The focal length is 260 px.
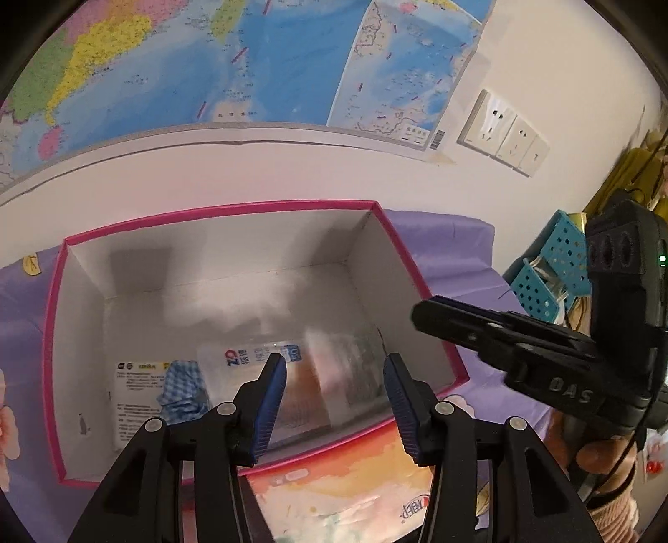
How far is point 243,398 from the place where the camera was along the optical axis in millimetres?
85

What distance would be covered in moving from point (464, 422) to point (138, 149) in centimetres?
28.0

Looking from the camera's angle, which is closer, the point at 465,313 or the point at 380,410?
the point at 465,313

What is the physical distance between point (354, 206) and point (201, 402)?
0.670 feet

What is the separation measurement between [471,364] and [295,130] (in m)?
0.328

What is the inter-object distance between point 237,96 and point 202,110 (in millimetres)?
31

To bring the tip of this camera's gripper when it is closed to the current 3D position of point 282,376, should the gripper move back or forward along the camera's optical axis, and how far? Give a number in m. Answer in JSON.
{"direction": "back", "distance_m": 0.021}

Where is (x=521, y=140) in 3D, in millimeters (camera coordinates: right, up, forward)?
(298, 244, 274)

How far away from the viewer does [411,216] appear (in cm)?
34.0

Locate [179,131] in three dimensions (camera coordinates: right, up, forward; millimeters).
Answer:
(-130, 136, 155)

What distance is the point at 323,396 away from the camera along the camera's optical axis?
0.635ft

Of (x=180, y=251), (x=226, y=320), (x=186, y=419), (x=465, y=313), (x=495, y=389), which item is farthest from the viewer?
(x=495, y=389)

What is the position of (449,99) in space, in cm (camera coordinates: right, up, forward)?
(12.8, 21.7, 20.5)

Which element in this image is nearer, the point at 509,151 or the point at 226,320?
the point at 226,320

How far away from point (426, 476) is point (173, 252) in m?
0.267

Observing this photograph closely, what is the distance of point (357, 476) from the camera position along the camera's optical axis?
0.138 meters

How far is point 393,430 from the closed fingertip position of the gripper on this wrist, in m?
0.087

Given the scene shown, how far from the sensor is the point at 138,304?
0.200 m

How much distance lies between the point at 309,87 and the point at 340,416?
0.274 meters

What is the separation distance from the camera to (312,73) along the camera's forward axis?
0.511ft

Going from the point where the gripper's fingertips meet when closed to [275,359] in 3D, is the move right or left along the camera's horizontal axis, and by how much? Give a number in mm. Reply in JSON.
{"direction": "left", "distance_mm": 27}

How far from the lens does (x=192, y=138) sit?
16.6 cm

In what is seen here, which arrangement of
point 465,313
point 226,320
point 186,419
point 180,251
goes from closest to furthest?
point 465,313, point 186,419, point 180,251, point 226,320

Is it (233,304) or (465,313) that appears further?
(233,304)

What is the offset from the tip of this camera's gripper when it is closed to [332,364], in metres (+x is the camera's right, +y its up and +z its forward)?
(-0.002, -0.026, 0.088)

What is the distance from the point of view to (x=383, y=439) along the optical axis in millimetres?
161

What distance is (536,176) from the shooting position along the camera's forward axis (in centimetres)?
36.3
